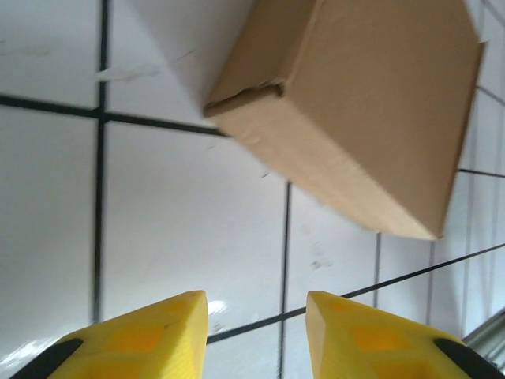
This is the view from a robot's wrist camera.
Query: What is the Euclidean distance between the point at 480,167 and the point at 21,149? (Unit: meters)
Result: Approximately 0.450 meters.
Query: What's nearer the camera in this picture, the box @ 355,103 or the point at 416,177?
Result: The box @ 355,103.
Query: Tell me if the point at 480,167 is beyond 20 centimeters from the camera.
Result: Yes.
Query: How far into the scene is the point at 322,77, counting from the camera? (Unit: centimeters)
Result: Approximately 12.0 centimeters.
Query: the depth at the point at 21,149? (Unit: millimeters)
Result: Approximately 102 millimeters.
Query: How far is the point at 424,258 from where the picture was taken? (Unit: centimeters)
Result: Approximately 29.4 centimeters.
